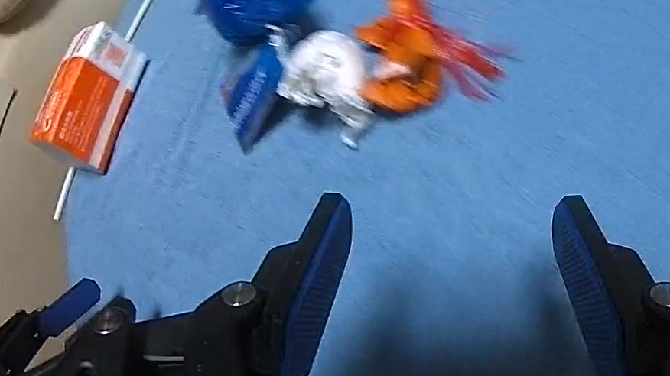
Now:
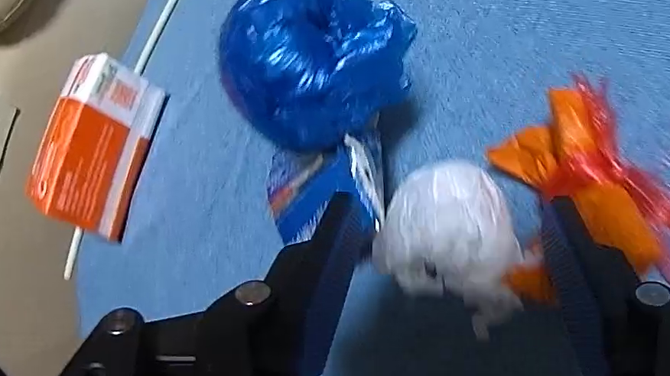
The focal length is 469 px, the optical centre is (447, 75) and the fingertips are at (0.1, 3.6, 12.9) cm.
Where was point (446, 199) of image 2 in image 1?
[321, 43]
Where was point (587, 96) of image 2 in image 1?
out of view
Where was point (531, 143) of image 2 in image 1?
[384, 24]
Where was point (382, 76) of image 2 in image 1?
out of view
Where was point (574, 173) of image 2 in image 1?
[395, 26]
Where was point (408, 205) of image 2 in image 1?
[301, 50]
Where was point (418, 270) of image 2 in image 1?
[305, 87]
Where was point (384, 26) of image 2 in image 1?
out of view
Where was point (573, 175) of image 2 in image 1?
[394, 27]
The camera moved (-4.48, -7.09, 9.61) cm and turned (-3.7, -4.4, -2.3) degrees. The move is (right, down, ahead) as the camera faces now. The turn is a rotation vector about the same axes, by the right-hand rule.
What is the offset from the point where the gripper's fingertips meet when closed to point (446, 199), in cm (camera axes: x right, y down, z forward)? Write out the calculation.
In image 1: (321, 43)
Lens distortion: small
Without the rotation = (321, 43) rotated by (3.7, 4.4, 2.3) degrees = (360, 9)
Parallax in y = 9 - 199 = -190 px
Pixels from centre = 9 - 75 = -66 px
Depth = (focal length × move down - pixels from centre × move ahead) / parallax = (469 × (-7.09) - (-66) × 9.61) / (-190) = (-3325.21 - (-634.26)) / (-190) = -2690.95 / (-190) = 14.2 cm
Right of the camera = (x - centre x) × depth / focal length = (446 - 447) × 14.2 / 469 = 0.0 cm
Down from the camera = (y - centre y) × depth / focal length = (199 - 75) × 14.2 / 469 = 3.8 cm
Offset = (right, down, depth) - fingertips = (0.0, 3.8, 14.2) - (0.1, 3.6, 12.9) = (-0.1, 0.2, 1.3) cm
Is that point where the fingertips would close? maybe
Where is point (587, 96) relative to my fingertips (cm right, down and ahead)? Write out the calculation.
In image 1: out of view, so can't triangulate
Estimated depth ≈ 17.1 cm
Right of the camera ≈ 5.3 cm
Down from the camera ≈ 0.8 cm
Offset = (right, down, depth) - fingertips = (5.3, 0.8, 17.1) - (0.1, 3.6, 12.9) = (5.2, -2.8, 4.2) cm
Is that point where the fingertips would close? no
